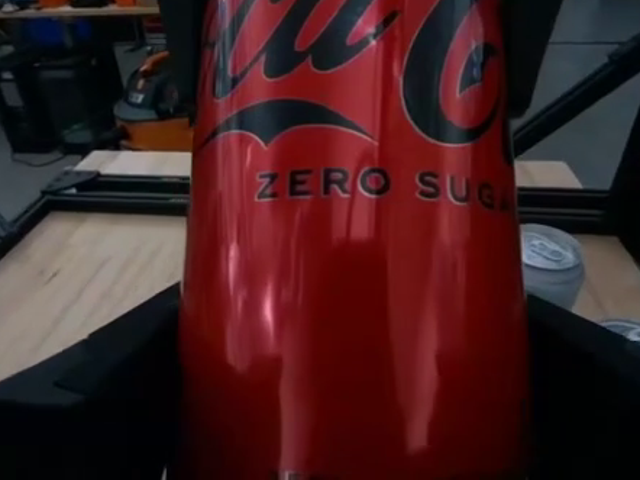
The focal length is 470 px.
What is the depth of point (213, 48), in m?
0.09
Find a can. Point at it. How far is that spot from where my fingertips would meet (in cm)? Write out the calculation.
Where the fingertips would meet: at (340, 305), depth ≈ 11.0 cm
Can: at (352, 248), depth ≈ 6.9 cm
Forward = object depth − fingertip depth = 6.9 − 11.0 = -4.1 cm
Right of the fingertips ≈ -0.2 cm
Down from the fingertips ≈ -1.5 cm
Distance = √(forward² + right² + down²) = √((-4.1)² + (-0.2)² + (-1.5)²) = 4.4 cm
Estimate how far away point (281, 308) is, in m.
0.07
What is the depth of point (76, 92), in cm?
253.6
